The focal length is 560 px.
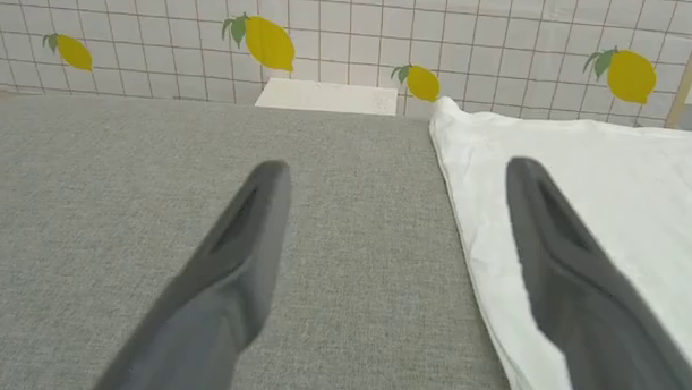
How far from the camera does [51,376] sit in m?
0.233

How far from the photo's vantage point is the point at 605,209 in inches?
12.67

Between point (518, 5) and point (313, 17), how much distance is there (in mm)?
325

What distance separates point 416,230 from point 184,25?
0.752m

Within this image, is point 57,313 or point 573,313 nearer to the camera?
point 573,313

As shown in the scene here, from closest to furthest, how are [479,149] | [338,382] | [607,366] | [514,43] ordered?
1. [607,366]
2. [338,382]
3. [479,149]
4. [514,43]

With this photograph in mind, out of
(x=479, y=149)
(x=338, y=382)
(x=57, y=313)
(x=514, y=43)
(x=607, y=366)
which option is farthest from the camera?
(x=514, y=43)

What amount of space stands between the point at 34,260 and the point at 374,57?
707 mm

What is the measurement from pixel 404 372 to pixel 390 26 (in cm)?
73.3

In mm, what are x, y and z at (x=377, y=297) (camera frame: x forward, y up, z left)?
(264, -47, -14)

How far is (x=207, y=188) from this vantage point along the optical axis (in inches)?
13.15

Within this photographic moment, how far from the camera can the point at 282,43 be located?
0.917 m

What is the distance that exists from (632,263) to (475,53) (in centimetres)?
66.3

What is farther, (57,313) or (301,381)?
(57,313)

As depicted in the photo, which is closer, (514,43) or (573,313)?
(573,313)

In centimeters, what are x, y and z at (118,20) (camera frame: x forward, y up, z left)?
(92.6, 29.3, 38.4)

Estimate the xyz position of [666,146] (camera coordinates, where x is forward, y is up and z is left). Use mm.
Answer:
(400, 36, -237)

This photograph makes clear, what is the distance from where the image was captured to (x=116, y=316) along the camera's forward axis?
0.842 ft

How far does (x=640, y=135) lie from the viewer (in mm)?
418

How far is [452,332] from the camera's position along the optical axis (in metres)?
0.248

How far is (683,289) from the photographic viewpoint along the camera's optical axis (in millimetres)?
270

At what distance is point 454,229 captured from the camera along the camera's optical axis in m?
0.304

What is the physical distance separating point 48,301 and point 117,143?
0.143 meters
